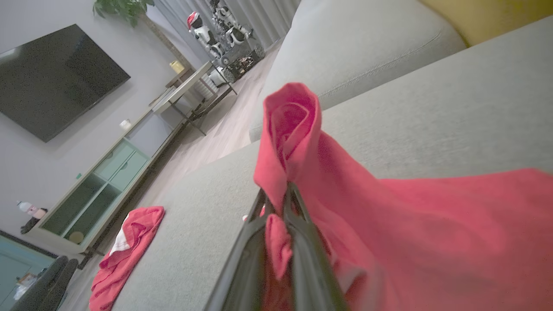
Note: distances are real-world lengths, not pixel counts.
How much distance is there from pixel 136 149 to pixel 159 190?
22.05 inches

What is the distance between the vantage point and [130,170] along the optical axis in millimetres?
2035

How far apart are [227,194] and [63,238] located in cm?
201.5

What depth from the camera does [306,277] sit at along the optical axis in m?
0.060

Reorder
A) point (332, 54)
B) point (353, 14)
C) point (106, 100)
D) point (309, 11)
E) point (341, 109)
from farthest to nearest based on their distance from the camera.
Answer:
point (106, 100), point (309, 11), point (353, 14), point (332, 54), point (341, 109)

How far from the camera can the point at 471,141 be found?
0.178 m

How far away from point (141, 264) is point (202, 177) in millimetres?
217

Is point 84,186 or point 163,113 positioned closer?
point 84,186

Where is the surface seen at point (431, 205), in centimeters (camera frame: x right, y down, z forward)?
(11.0, 2.3, 14.9)

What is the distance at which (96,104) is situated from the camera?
2.145m

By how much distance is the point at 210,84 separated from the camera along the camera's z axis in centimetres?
331.4

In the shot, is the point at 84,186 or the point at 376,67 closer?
the point at 376,67

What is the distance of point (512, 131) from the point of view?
16.3 centimetres

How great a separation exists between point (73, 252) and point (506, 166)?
239.5 centimetres

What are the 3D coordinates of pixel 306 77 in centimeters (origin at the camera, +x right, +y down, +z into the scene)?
(8.1, -25.6, 56.8)

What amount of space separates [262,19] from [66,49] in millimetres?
2471

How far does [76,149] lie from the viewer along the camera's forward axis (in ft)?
6.321

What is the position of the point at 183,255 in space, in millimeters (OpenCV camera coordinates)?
(-145, 129, 331)

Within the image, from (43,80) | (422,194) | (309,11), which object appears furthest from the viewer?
(43,80)

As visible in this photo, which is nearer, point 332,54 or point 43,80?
point 332,54

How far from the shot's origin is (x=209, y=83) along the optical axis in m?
3.285

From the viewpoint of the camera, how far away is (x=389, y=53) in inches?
17.34

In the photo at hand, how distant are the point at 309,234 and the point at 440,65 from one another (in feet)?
1.130
